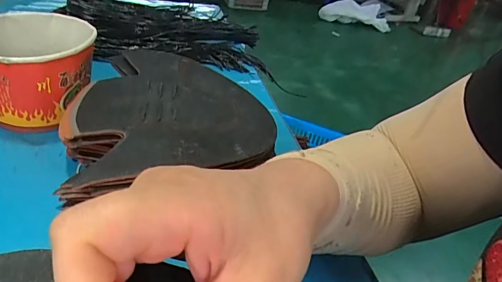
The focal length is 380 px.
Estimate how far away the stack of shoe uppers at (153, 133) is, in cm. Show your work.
Edges: (55, 191), (275, 144)
Physical size: about 20.4 cm
Size in the image = sqrt((275 - 55)^2 + (191 - 144)^2) = 225 px
Depth = focal length * physical size / size in the image = 380 * 20.4 / 225 = 34.5 cm
